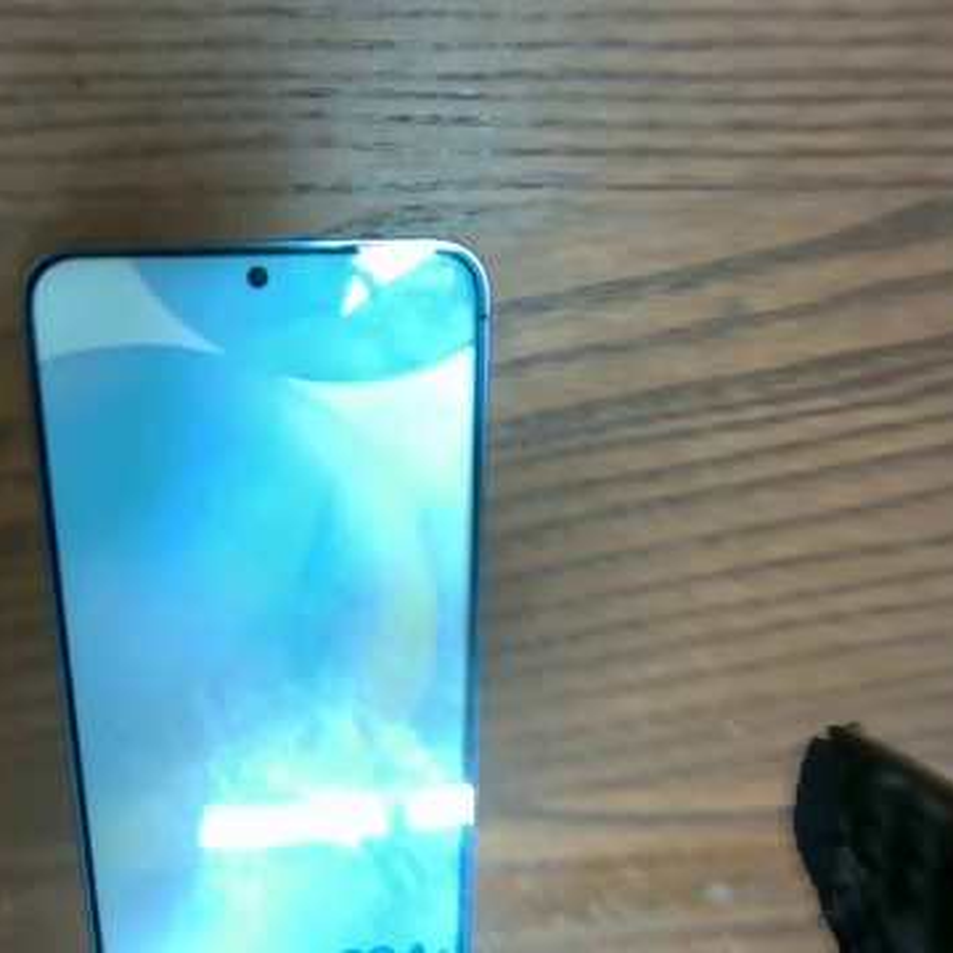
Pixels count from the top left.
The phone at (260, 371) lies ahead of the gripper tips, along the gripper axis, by 6 centimetres.
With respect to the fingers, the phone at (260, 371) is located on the left.
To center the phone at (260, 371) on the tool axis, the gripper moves 1 centimetre left and 3 centimetres up.
